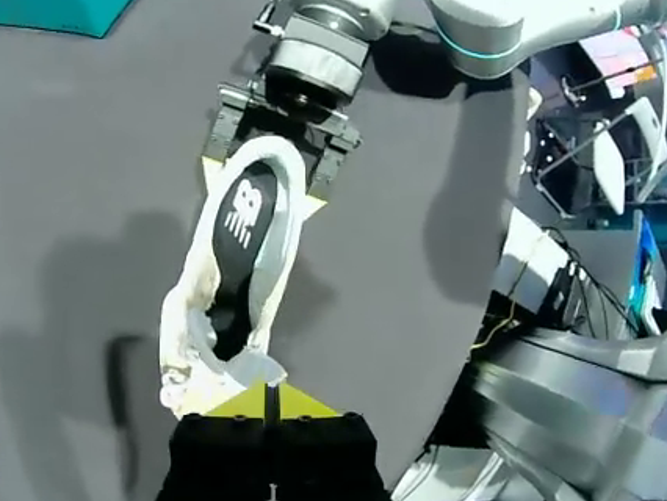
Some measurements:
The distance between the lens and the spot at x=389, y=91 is 38.4 cm.
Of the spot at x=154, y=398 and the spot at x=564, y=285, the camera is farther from the spot at x=564, y=285.
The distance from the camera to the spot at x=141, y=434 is 29.5 cm.
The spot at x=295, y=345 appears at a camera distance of 35.2 cm.
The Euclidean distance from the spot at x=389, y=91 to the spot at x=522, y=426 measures 66.5 cm.
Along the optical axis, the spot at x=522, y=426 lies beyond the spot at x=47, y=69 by 29.3 cm.
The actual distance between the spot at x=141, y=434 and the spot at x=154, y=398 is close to 5.7 cm.
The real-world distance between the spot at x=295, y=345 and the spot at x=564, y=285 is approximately 84.8 cm.
